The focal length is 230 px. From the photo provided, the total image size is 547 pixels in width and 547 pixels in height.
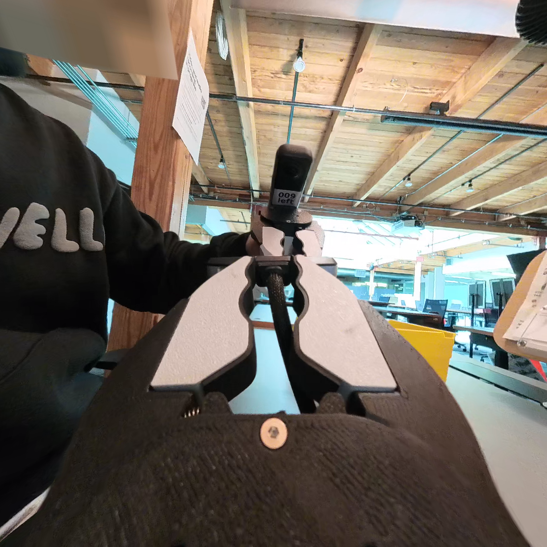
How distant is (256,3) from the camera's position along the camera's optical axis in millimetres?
1256

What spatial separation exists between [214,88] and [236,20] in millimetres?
1161

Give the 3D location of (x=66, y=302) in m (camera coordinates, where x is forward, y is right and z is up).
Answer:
(0.279, -0.252, -0.036)

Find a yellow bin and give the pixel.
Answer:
(423,346)

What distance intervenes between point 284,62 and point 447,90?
77.28 inches

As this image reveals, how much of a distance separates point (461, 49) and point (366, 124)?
121.0 centimetres

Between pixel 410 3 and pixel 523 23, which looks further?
pixel 410 3

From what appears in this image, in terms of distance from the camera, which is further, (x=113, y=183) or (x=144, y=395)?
(x=113, y=183)

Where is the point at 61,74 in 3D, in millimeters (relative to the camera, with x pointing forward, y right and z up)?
(2832, -2618, 2460)

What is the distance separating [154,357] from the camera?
71mm

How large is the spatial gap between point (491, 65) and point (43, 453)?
12.193ft

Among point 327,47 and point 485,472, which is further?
point 327,47

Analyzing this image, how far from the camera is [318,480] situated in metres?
0.043

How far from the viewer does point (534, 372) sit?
209.0 cm

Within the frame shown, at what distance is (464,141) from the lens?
3556mm

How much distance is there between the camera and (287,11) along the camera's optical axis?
1248 millimetres

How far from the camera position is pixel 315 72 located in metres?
2.669

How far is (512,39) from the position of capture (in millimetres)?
2004
